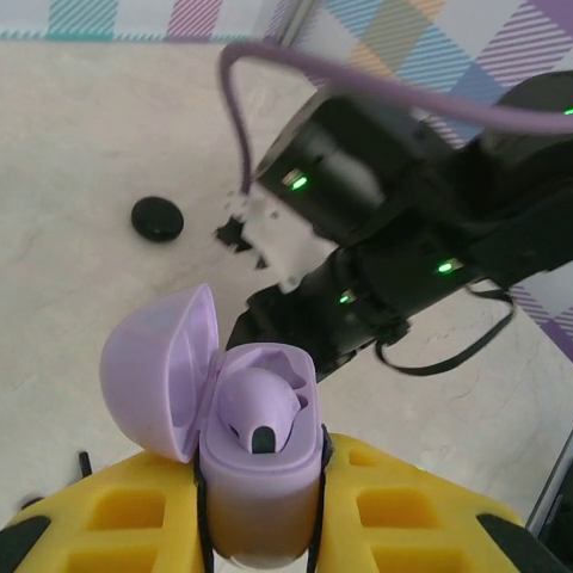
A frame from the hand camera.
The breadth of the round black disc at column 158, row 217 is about 47 millimeters.
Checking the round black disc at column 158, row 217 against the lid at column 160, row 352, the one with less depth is the lid.
